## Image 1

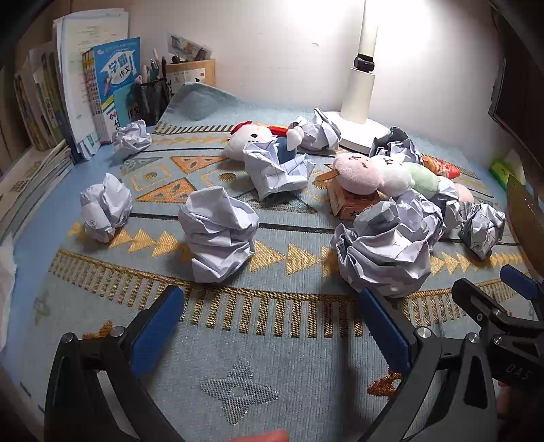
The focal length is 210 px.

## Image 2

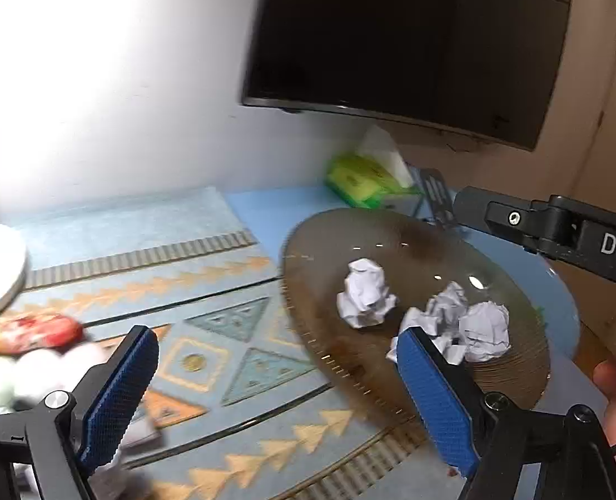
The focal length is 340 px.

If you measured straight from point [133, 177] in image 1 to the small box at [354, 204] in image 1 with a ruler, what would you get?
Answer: 10 in
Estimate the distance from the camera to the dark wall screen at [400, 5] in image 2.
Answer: 12 in
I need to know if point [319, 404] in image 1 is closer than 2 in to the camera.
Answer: no
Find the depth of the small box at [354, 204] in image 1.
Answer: 7 in
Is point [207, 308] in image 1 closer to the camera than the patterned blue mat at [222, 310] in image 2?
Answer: yes
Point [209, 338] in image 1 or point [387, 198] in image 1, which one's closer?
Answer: point [209, 338] in image 1
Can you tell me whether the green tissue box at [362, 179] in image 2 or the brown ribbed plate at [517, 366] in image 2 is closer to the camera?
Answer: the brown ribbed plate
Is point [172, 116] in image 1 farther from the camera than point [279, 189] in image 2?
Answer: no
